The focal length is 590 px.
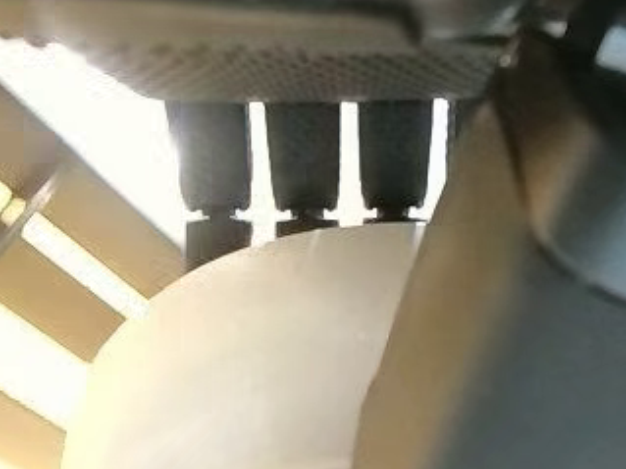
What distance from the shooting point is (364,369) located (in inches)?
3.47

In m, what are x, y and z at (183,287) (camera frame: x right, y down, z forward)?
(-0.022, 0.009, 0.103)

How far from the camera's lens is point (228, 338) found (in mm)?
96

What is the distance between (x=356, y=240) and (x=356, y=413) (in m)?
0.026

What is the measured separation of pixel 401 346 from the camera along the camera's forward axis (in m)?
0.066

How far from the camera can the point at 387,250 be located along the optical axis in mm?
91

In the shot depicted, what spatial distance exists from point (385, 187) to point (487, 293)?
75 mm

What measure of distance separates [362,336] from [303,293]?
0.012 m

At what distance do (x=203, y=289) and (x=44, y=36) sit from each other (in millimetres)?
46

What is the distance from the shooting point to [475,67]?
6.5cm

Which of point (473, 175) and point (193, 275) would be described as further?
point (193, 275)

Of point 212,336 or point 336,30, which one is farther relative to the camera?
point 212,336

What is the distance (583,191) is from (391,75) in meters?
0.030

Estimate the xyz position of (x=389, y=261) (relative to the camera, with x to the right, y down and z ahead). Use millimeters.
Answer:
(12, 4, 91)

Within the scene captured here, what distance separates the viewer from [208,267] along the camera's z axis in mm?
101

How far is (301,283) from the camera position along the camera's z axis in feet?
0.311

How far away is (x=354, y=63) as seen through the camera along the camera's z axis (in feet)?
0.226

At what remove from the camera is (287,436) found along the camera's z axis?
0.090 m

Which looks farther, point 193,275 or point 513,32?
point 193,275

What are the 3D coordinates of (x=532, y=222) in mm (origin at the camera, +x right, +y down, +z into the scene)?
(19, -1, 51)

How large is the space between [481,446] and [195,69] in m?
0.053
